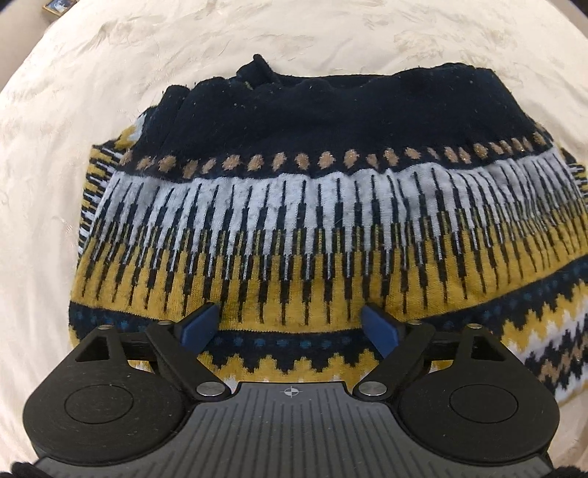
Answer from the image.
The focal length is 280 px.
[request] What's the z-distance of the cream bedspread at 74,110 from the camera, in m?
[reply] 0.203
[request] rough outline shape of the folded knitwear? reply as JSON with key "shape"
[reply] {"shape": "rectangular"}
[request] Please determine how far apart the small knitted sweater at 294,228 and the cream bedspread at 74,110 are. (in m)
[reply] 0.285
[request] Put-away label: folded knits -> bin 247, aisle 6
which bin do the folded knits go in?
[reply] The folded knits go in bin 247.
[request] What's the camera's distance to the small knitted sweater at 294,228, in m?
[reply] 0.153
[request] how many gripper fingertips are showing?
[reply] two fingertips
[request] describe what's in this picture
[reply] A folded knit garment in navy, mustard and pale blue-grey lies on a cream cloth, with a black gripper at the bottom of the frame.
